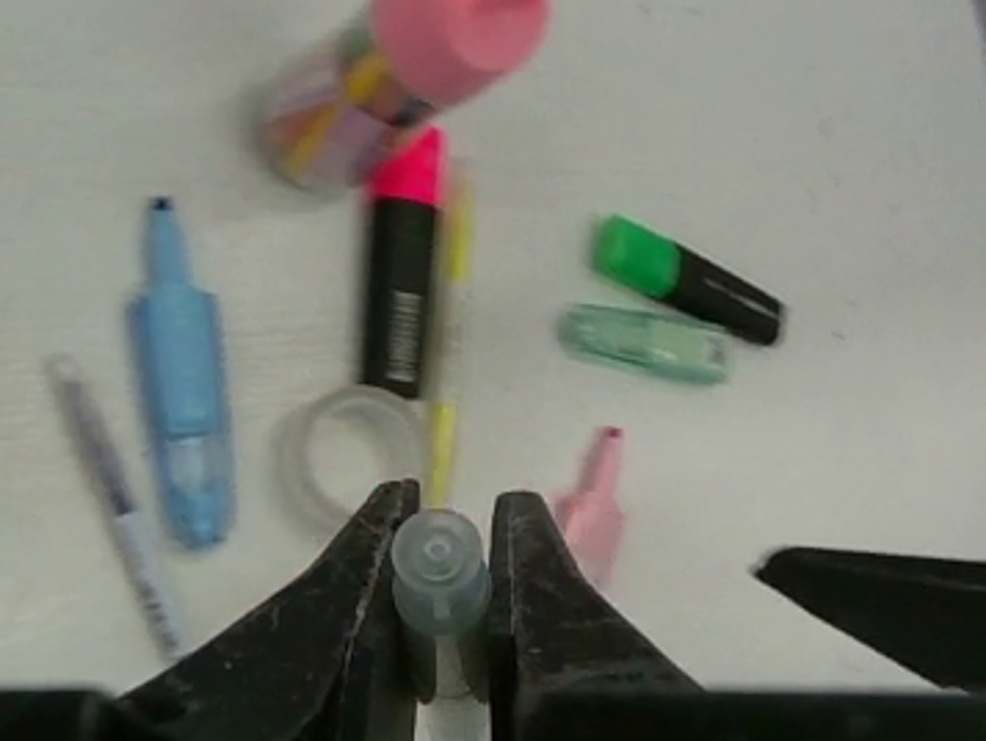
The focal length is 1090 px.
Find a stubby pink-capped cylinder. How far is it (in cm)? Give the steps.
Location: (451, 23)
Edge pixels: (359, 15), (447, 108)
Size in the image = √((447 − 359)² + (108 − 15)²) = 128 px
Actual size ≈ 3.6 cm
Distance = focal length × actual size ÷ size in the image = 1090 × 3.6 ÷ 128 = 30.7 cm
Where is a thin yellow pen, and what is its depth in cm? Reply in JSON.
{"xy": [457, 255], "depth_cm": 42.4}
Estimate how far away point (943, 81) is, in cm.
62.7
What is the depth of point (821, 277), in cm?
54.3
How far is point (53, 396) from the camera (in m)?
0.340
